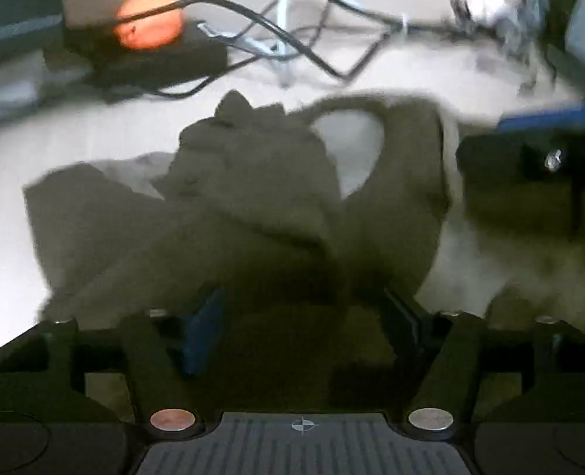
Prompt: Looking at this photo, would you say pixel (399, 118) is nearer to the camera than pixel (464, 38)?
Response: Yes.

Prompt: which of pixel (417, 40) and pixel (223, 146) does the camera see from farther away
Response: pixel (417, 40)

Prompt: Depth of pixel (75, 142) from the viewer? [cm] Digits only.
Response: 28.2

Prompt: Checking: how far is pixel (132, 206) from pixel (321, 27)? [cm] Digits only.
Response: 28.8

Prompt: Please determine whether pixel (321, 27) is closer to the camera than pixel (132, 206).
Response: No.

